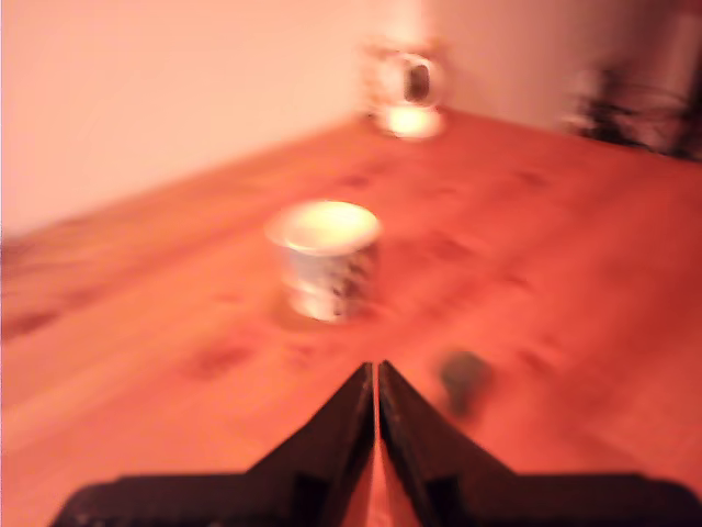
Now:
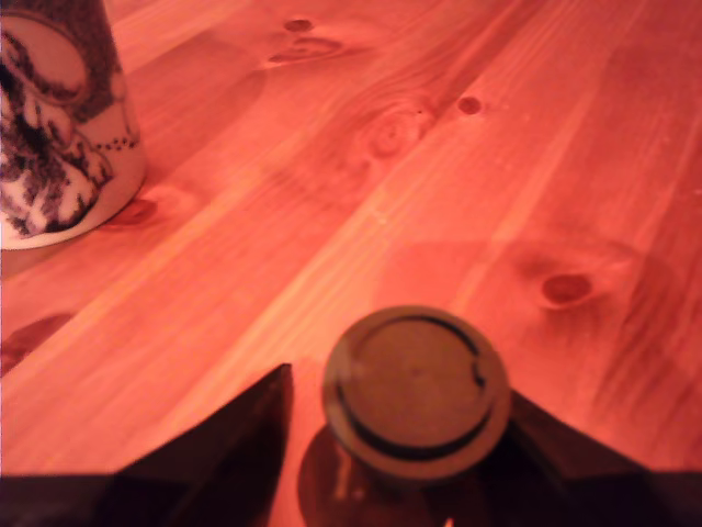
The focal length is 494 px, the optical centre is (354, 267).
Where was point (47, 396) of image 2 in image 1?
[343, 369]
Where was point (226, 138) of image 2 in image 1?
[408, 289]
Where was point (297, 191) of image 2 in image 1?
[436, 314]
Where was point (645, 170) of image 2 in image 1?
[600, 325]
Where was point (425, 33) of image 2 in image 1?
[511, 247]
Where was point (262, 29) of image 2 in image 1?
[430, 238]
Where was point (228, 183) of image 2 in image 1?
[408, 308]
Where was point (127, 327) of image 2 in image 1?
[369, 353]
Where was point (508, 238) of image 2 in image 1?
[522, 344]
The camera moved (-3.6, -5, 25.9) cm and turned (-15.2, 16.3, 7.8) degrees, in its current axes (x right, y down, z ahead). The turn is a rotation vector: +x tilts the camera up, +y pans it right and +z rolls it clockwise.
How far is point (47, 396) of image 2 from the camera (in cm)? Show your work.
Match in image 1: (343, 369)
Lens distortion: small
With the camera's turn undone = (343, 369) rotated by (15.2, -16.3, -7.8) degrees = (204, 248)
Disparity in x = 204 − 47 = 157 px
Pixels from centre = 204 − 354 = -150 px
Depth = (focal length × move right − pixels from centre × move ahead) / disparity = (494 × (-3.6) − (-150) × 25.9) / 157 = (-1778.4 − (-3885)) / 157 = 2106.6 / 157 = 13.4 cm
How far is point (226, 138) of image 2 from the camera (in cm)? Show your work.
Match in image 1: (408, 289)
Lens distortion: small
With the camera's turn undone = (408, 289) rotated by (15.2, -16.3, -7.8) degrees = (259, 157)
Disparity in x = 259 − 226 = 33 px
Pixels from centre = 259 − 354 = -95 px
Depth = (focal length × move right − pixels from centre × move ahead) / disparity = (494 × (-3.6) − (-95) × 25.9) / 33 = (-1778.4 − (-2460.5)) / 33 = 682.1 / 33 = 20.7 cm
